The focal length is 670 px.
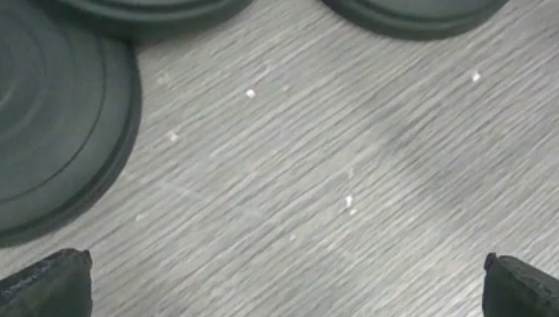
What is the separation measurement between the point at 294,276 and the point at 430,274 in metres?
0.053

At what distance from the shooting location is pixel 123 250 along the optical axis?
239 millimetres

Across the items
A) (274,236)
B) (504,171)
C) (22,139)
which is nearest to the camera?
(22,139)

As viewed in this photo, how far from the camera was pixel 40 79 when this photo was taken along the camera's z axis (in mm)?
231

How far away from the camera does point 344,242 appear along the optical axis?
25.2 centimetres

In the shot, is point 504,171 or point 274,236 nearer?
point 274,236

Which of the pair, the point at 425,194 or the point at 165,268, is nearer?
the point at 165,268

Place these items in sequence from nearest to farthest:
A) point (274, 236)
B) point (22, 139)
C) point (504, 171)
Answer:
1. point (22, 139)
2. point (274, 236)
3. point (504, 171)

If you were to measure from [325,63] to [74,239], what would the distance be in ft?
0.386

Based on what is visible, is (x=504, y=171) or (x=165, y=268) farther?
(x=504, y=171)

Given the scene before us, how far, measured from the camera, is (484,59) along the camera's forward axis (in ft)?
0.921

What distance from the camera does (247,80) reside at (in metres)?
0.262

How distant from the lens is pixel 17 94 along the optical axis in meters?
0.228

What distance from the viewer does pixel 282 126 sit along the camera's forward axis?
0.260 meters

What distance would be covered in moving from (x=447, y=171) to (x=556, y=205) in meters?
0.049

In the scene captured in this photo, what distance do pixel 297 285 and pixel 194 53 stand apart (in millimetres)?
98

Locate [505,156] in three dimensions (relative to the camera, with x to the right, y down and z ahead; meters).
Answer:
(0.093, -0.001, 0.271)

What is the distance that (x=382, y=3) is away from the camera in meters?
0.266

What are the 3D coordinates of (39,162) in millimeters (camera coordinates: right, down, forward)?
(-81, 1, 226)

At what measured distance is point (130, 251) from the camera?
240 mm

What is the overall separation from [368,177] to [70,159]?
0.111m

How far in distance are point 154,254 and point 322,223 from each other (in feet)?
0.208

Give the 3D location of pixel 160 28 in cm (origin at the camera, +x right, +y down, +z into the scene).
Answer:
(-4.2, -4.6, 24.2)
